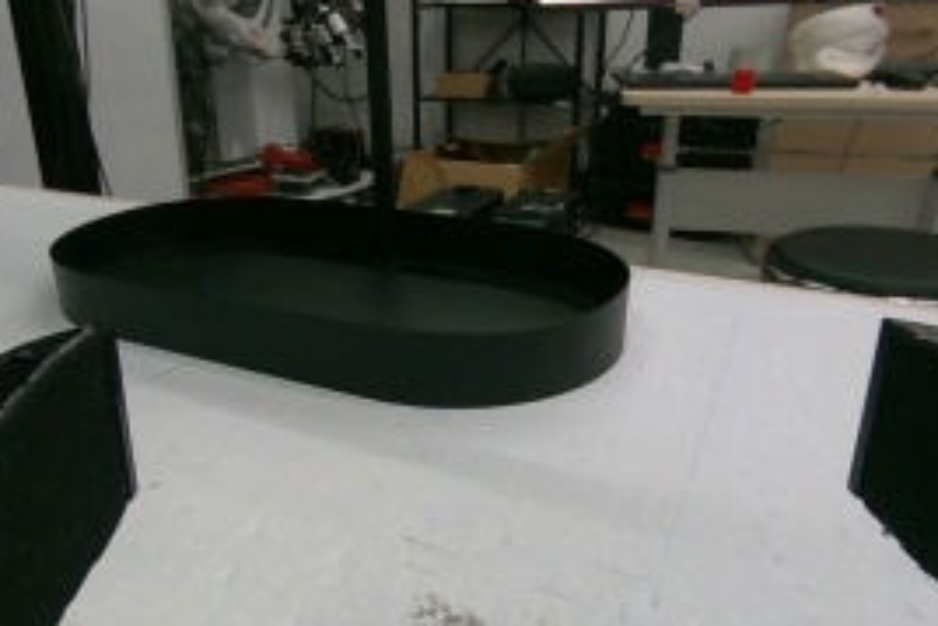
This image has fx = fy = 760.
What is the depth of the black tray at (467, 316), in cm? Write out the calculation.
Actual size ≈ 25.4 cm
Edge pixels: (55, 266), (622, 333)
Apparent size = √((622 − 55)² + (333 − 266)²) = 571 px
Depth = focal length × actual size ÷ apparent size = 760 × 25.4 ÷ 571 = 33.8 cm
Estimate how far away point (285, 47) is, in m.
2.986
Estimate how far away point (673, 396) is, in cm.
28.7
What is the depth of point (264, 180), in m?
2.853
